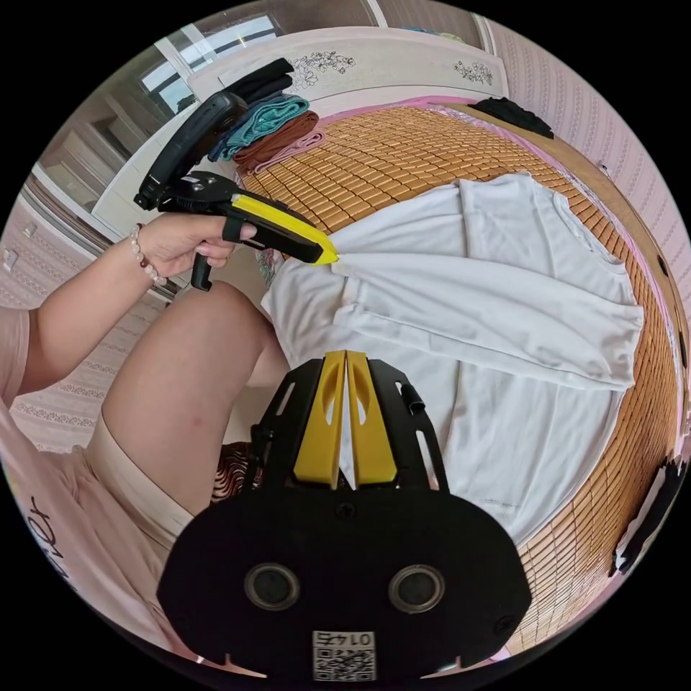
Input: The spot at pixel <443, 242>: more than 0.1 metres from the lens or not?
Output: Yep.
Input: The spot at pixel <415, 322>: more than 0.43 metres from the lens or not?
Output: Nope.
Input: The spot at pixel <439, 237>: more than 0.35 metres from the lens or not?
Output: Nope.
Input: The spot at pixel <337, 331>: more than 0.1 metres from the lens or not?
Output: Yep.
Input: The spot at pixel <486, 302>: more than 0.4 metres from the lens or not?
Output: Nope.
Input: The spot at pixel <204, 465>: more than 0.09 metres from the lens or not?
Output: Yep.
